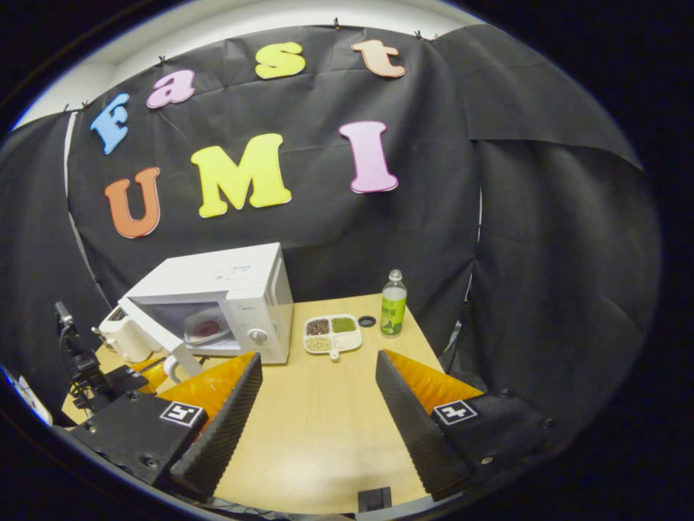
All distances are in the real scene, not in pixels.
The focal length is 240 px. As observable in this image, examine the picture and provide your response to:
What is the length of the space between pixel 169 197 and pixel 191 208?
0.383 feet

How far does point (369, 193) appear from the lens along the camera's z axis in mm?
795

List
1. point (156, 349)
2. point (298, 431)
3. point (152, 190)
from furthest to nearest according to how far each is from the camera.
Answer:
point (152, 190)
point (156, 349)
point (298, 431)

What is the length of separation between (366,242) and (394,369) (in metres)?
0.771

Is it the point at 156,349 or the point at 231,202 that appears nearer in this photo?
the point at 156,349

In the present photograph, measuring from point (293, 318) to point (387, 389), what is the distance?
640 millimetres

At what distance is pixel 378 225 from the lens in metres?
0.848

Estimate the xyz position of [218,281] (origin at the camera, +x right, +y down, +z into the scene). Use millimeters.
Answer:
(-288, 54, 463)

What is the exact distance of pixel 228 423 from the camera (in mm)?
64

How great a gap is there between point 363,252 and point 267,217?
38.8 centimetres

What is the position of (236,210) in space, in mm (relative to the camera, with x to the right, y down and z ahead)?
(-396, -209, 752)

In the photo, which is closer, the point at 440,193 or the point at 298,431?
the point at 298,431

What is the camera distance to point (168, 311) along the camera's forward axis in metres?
0.530

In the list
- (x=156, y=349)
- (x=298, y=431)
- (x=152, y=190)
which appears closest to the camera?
(x=298, y=431)

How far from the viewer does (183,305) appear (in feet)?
1.957

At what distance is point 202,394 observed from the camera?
76 millimetres

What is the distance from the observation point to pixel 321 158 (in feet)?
2.399

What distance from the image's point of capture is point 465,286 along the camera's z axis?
0.989 metres

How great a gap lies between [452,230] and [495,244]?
7.64 inches

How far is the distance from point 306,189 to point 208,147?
41.6 cm

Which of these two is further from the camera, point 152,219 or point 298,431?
point 152,219

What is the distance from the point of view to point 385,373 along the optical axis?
12.2cm

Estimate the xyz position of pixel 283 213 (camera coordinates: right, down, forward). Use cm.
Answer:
(-22.5, -19.4, 78.9)
